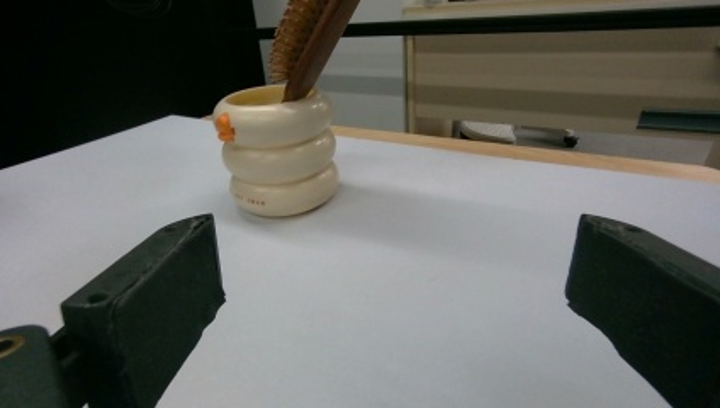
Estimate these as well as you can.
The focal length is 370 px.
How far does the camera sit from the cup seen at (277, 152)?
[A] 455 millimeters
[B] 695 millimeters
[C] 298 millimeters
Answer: [C]
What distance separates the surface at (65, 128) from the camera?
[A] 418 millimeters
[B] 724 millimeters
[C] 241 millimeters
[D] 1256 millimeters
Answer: [D]
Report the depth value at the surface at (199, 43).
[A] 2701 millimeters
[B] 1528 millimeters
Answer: [B]
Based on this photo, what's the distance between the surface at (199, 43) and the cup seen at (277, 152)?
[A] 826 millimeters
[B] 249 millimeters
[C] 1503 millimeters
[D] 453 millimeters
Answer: [C]
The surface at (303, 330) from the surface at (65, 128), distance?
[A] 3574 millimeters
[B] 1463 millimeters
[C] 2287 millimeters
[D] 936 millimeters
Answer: [B]
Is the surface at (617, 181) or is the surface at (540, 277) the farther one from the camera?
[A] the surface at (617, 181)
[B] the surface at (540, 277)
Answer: [A]
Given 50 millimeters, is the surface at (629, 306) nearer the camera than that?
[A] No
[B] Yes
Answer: [A]
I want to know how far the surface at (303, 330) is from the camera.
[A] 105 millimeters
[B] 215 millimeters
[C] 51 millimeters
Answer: [B]
